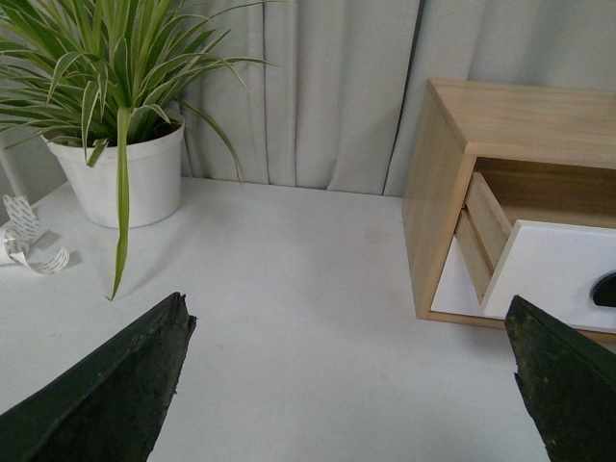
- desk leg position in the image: Not in this picture.
- pixel <37, 243> camera range: 511 millimeters.
